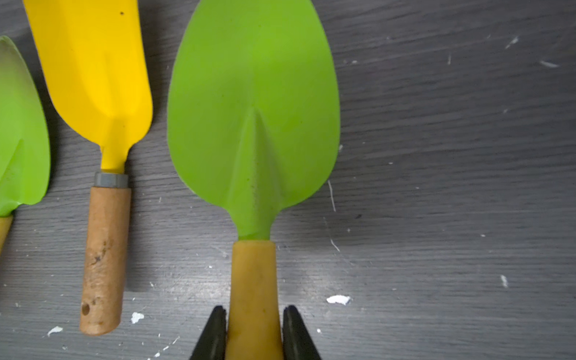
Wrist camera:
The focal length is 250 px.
**Question:** Could you estimate how far the green leaf-bladed shovel at pixel (253, 108) is from the camera?
**Answer:** About 0.094 meters

**Question:** What distance separates the point at (66, 306) from the camera?
**Answer:** About 0.163 meters

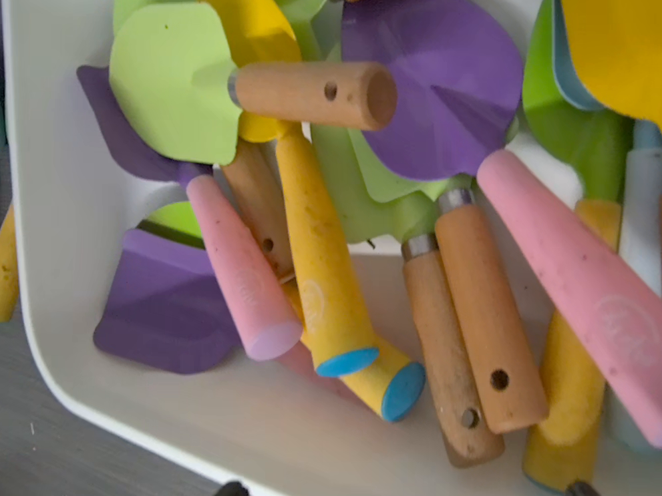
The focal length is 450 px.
**Question:** Could you estimate how far the point at (187, 59) is from the camera?
**Answer:** About 0.240 meters

**Question:** What distance separates the point at (449, 494) from the camera?
**Answer:** About 0.163 meters

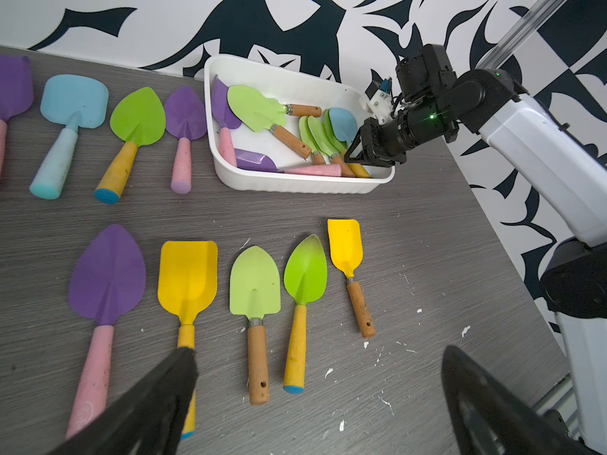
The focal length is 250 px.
**Question:** Could you estimate how far the point at (417, 133) is from the camera?
**Answer:** About 0.387 meters

**Question:** What distance separates the point at (314, 18) from the camera?
**Answer:** About 0.502 meters

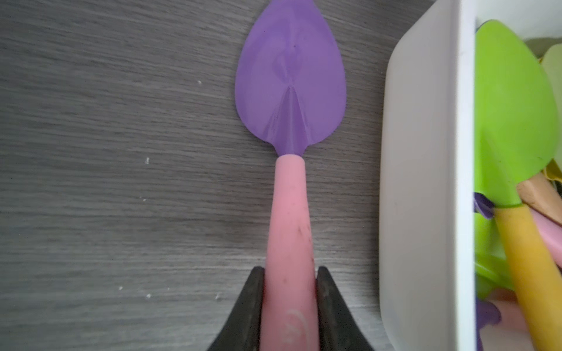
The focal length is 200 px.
**Question:** Could you estimate how far the shovel at pixel (290, 84) is from the camera?
**Answer:** About 0.112 meters

**Question:** What distance separates the point at (317, 192) from the camera?
**Answer:** About 0.135 meters

